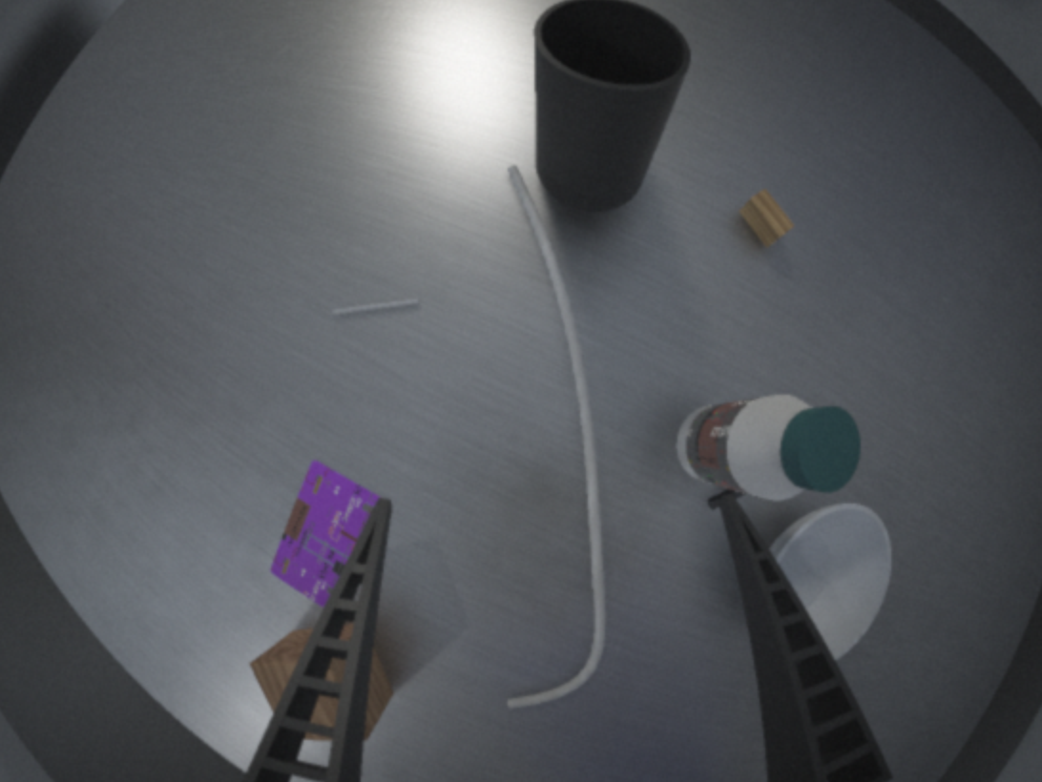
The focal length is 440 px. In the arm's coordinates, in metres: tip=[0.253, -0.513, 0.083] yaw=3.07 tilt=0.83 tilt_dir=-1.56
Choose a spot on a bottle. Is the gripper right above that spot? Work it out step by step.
Bottle: pixel (770, 447)
Where the gripper would land if it went straight down: (548, 468)
Error right in the image ≈ 0.079 m
Error up in the image ≈ 0.014 m
Image right, in the arm's axes = (cos(yaw), sin(yaw)) = (cos(3.07), sin(3.07)) = (-0.997, 0.072)
Image up, in the arm's axes = (-sin(yaw), cos(yaw)) = (-0.072, -0.997)
Move = error right × image right + error up × image up = 0.079 × (-0.997, 0.072) + 0.014 × (-0.072, -0.997) = (-0.080, -0.008) m
Goal = tip + move = (0.253, -0.513) + (-0.080, -0.008) = (0.173, -0.521) m
Length of the move = √((-0.080)² + (-0.008)²) = 0.080 m
Lined up (within 0.02 m)? 0.080 ≥ 0.02, so no
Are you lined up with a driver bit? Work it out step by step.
Driver bit: pixel (376, 306)
Where the gripper would land if it went straight down: (548, 468)
Error right in the image ≈ -0.101 m
Error up in the image ≈ 0.091 m
Image right, in the arm's axes = (cos(yaw), sin(yaw)) = (cos(3.07), sin(3.07)) = (-0.997, 0.072)
Image up, in the arm's axes = (-sin(yaw), cos(yaw)) = (-0.072, -0.997)
Move = error right × image right + error up × image up = -0.101 × (-0.997, 0.072) + 0.091 × (-0.072, -0.997) = (0.094, -0.098) m
Goal = tip + move = (0.253, -0.513) + (0.094, -0.098) = (0.347, -0.611) m
Length of the move = √(0.094² + (-0.098)²) = 0.136 m
Lined up (within 0.02 m)? 0.136 ≥ 0.02, so no
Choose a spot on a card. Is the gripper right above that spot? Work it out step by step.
Card: pixel (321, 531)
Where the gripper would land if it went straight down: (548, 468)
Error right in the image ≈ -0.132 m
Error up in the image ≈ -0.046 m
Image right, in the arm's axes = (cos(yaw), sin(yaw)) = (cos(3.07), sin(3.07)) = (-0.997, 0.072)
Image up, in the arm's axes = (-sin(yaw), cos(yaw)) = (-0.072, -0.997)
Move = error right × image right + error up × image up = -0.132 × (-0.997, 0.072) + (-0.046) × (-0.072, -0.997) = (0.135, 0.036) m
Goal = tip + move = (0.253, -0.513) + (0.135, 0.036) = (0.388, -0.477) m
Length of the move = √(0.135² + 0.036²) = 0.140 m
Lined up (within 0.02 m)? 0.140 ≥ 0.02, so no
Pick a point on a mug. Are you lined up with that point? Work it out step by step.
Mug: pixel (596, 117)
Where the gripper would land if it went straight down: (548, 468)
Error right in the image ≈ 0.019 m
Error up in the image ≈ 0.154 m
Image right, in the arm's axes = (cos(yaw), sin(yaw)) = (cos(3.07), sin(3.07)) = (-0.997, 0.072)
Image up, in the arm's axes = (-sin(yaw), cos(yaw)) = (-0.072, -0.997)
Move = error right × image right + error up × image up = 0.019 × (-0.997, 0.072) + 0.154 × (-0.072, -0.997) = (-0.030, -0.152) m
Goal = tip + move = (0.253, -0.513) + (-0.030, -0.152) = (0.223, -0.665) m
Length of the move = √((-0.030)² + (-0.152)²) = 0.155 m
Lined up (within 0.02 m)? 0.155 ≥ 0.02, so no
